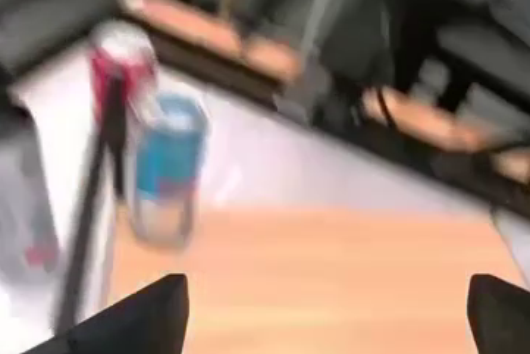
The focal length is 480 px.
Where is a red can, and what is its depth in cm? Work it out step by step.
Position in the image: (122, 56)
Edges: (92, 71), (156, 66)
Size in the image = sqrt((156 - 92)**2 + (71 - 66)**2) = 64 px
Real size ~ 6.2 cm
Distance from the camera = focal length * real size / size in the image = 480 * 6.2 / 64 = 46.5 cm
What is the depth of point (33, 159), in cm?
31.9
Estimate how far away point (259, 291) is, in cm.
40.1
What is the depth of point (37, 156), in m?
0.322
